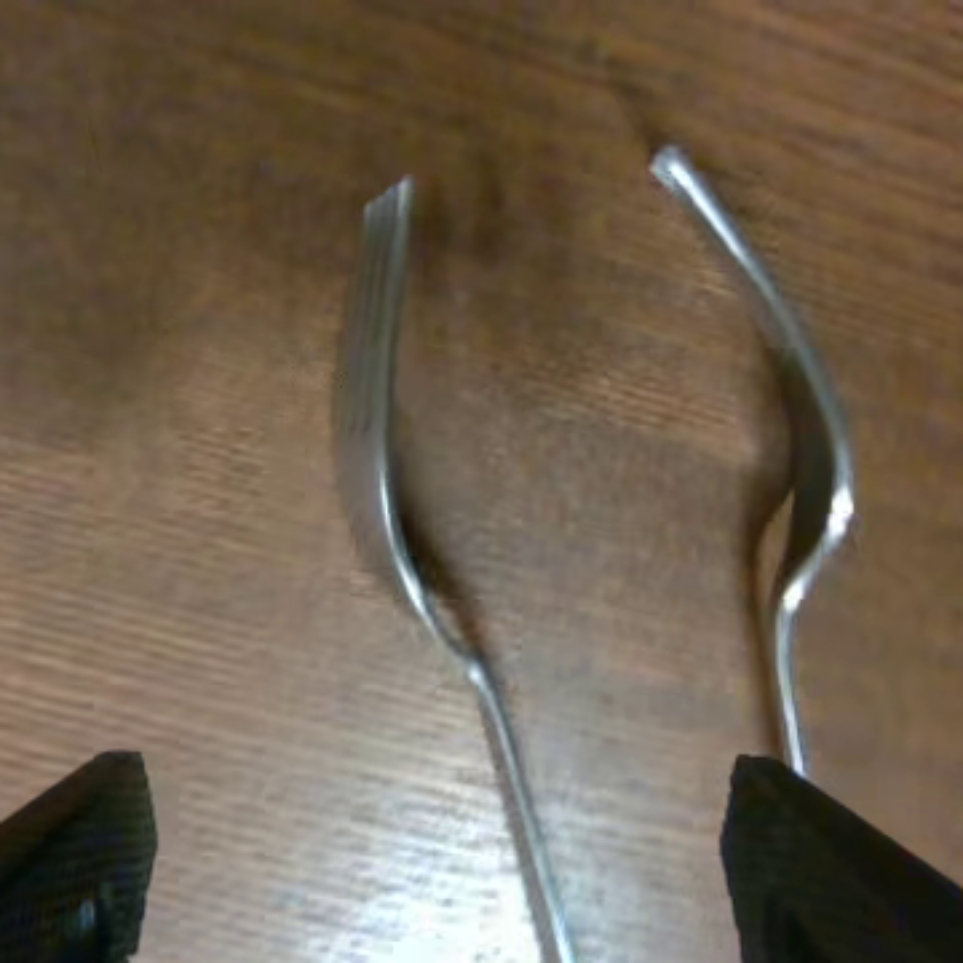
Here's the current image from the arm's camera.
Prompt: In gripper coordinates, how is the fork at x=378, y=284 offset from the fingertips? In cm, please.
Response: 0.8 cm to the left, 4.2 cm up, 6.6 cm forward

